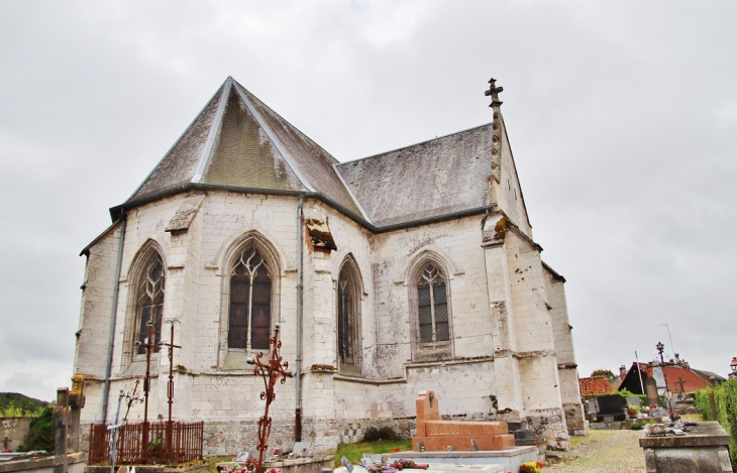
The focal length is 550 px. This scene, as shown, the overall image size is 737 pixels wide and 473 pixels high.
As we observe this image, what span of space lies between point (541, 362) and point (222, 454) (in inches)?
363

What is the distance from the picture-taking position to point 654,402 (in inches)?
1025

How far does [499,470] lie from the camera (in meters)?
7.82

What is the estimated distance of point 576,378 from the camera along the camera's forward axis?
19406 mm

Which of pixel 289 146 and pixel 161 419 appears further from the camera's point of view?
pixel 289 146

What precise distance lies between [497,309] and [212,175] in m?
9.14

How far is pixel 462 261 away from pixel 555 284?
5.81 meters

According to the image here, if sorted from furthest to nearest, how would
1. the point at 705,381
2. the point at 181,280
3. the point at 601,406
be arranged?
the point at 705,381 > the point at 601,406 > the point at 181,280

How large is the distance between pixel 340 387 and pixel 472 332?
4484 millimetres

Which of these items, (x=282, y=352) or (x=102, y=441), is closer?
(x=102, y=441)

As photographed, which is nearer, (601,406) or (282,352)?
(282,352)

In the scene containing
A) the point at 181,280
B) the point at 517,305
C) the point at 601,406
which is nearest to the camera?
the point at 181,280

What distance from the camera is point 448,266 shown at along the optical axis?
17938 millimetres

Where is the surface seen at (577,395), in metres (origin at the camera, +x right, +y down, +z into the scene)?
(7.29, 5.55, 19.14)

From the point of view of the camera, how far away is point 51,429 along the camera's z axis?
15.2 m

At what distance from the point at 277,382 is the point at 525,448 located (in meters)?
6.18

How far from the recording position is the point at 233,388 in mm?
14016

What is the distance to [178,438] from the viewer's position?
11305 millimetres

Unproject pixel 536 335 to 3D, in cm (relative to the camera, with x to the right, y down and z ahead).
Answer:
(504, 297, 1650)

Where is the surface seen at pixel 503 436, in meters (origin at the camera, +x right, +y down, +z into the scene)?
(2.80, 4.15, 11.41)

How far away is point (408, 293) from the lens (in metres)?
18.4

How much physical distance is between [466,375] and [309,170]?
8.43 metres

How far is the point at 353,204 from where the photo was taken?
2064 centimetres
